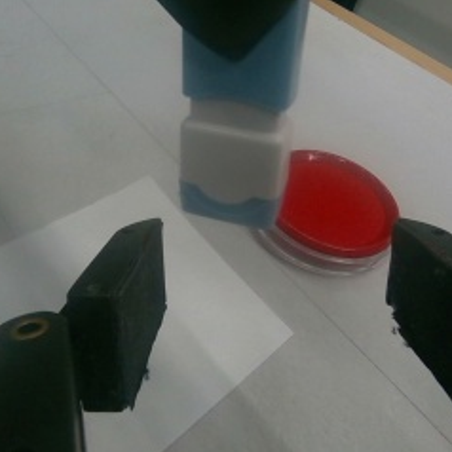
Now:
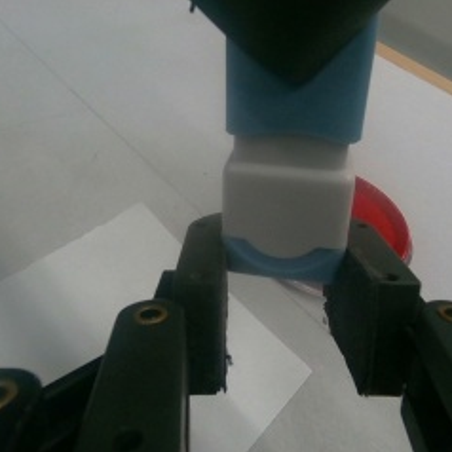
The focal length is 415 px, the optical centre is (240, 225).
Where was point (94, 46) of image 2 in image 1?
[118, 36]
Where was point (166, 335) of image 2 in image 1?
on the gripper
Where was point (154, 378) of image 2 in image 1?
on the gripper
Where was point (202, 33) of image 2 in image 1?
hidden
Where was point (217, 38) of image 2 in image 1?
hidden
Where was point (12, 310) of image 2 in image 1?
[28, 262]
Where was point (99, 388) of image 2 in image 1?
on the gripper
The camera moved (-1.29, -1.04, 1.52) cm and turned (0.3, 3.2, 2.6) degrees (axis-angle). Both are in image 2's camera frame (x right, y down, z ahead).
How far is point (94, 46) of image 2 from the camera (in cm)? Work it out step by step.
Same point in image 1: (118, 36)
Lens distortion: small
Corrected for the turn = (118, 36) rotated by (-0.3, -3.2, -2.6) degrees = (84, 41)
Parallax in x = 84 - 94 = -10 px
Pixels from centre = 84 - 240 = -156 px
Depth = (focal length * move right - pixels from centre * move ahead) / parallax = (415 * (-1.29) - (-156) * 1.52) / (-10) = (-535.35 - (-237.12)) / (-10) = -298.23 / (-10) = 29.8 cm
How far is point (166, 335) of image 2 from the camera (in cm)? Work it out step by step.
Same point in image 1: it moves with the camera, so can't triangulate
Depth ~ 6.3 cm
